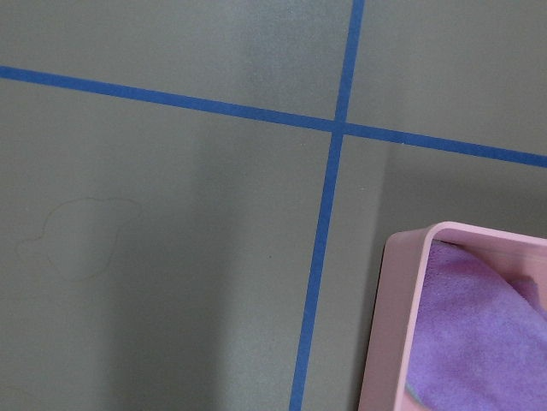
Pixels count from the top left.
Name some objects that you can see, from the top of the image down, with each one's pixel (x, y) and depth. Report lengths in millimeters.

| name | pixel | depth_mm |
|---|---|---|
| pink plastic bin | [405, 257] | 272 |
| purple cloth | [479, 343] | 281 |

